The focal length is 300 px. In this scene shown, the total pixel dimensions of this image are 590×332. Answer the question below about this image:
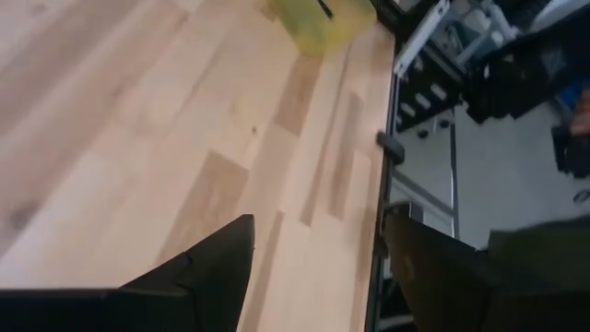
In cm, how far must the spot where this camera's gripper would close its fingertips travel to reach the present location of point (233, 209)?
19.9

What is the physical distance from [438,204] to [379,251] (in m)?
1.769

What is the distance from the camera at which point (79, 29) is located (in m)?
0.271

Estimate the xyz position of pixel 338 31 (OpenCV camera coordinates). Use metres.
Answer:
(0.057, -0.187, 0.406)

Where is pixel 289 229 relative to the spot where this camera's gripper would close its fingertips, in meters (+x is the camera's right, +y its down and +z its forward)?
(-0.018, 0.046, 0.211)

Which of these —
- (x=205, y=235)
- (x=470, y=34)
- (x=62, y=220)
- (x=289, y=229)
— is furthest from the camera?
(x=470, y=34)

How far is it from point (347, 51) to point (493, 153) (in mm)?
2769

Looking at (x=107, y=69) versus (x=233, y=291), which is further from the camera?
(x=107, y=69)

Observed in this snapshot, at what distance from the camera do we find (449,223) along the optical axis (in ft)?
6.358

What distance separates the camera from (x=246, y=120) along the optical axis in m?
0.339

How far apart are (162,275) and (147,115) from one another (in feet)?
0.832

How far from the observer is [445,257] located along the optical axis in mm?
71

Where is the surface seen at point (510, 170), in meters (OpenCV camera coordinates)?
(1.989, 0.012, 2.756)

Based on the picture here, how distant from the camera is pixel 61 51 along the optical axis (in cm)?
25.6

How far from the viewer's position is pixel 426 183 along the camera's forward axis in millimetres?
1953

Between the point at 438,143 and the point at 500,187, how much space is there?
0.820 metres

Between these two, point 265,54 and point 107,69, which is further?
point 265,54

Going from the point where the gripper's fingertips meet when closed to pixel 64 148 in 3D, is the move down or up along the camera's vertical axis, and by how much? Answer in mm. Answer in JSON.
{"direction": "up", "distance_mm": 35}

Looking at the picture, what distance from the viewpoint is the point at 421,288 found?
8.2 cm

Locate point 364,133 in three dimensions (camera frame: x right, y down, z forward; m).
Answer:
(0.102, -0.054, 0.450)

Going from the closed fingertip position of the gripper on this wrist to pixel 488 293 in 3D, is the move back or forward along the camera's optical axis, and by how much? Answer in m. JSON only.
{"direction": "back", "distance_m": 0.052}

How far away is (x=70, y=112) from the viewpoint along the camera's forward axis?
0.244 metres

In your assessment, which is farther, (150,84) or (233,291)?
(150,84)

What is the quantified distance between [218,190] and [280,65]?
0.660 ft

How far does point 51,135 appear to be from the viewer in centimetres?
23.0

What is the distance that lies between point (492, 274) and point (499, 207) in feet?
9.281

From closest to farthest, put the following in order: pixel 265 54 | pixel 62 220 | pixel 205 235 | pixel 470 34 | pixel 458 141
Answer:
pixel 62 220 → pixel 205 235 → pixel 265 54 → pixel 470 34 → pixel 458 141
